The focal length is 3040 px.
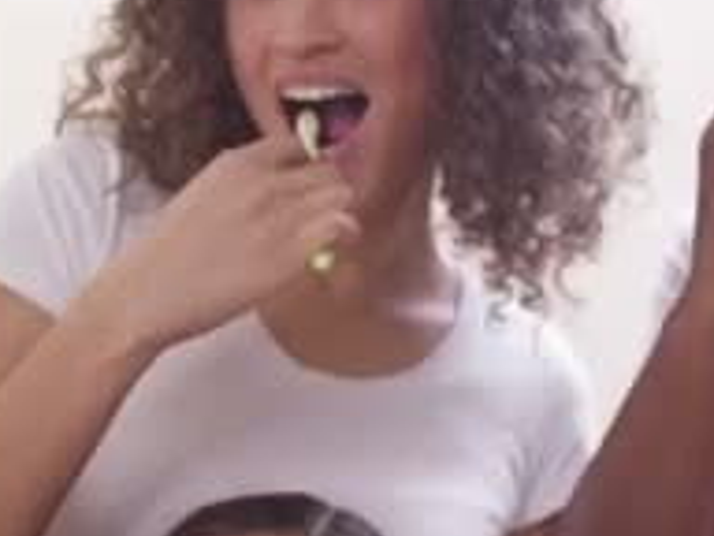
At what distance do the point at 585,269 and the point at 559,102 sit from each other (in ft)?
0.23

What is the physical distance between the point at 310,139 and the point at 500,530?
18cm

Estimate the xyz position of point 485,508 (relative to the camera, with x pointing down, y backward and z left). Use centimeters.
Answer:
(10, -126, -5)

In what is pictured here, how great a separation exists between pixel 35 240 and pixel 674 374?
27 cm

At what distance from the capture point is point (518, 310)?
1272mm

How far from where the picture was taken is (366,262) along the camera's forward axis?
1.26 meters

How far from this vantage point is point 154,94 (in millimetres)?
1283

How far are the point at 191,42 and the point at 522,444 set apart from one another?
22 centimetres

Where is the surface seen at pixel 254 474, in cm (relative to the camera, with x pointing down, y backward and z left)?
(8, -125, 4)

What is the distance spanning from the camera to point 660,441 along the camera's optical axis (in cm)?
124

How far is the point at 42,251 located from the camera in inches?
50.1

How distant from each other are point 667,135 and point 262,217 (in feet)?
0.57

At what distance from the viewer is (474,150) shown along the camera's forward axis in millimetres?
1263

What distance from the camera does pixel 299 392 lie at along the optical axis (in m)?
1.25

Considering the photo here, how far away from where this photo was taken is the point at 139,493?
4.11ft

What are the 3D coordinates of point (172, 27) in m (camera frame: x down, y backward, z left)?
(-0.10, -1.29, 0.08)

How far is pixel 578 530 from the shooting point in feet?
4.11

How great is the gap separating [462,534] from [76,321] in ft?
0.59
